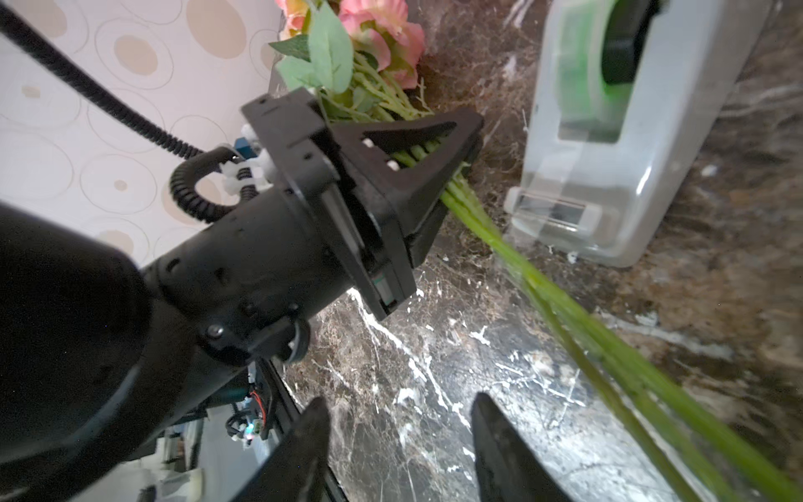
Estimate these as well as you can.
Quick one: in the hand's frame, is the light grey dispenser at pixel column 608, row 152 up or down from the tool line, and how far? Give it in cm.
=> Up 7.1 centimetres.
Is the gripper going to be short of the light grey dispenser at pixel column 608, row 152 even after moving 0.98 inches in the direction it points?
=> Yes.
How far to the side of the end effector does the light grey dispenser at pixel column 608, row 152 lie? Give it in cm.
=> Right 7.9 centimetres.
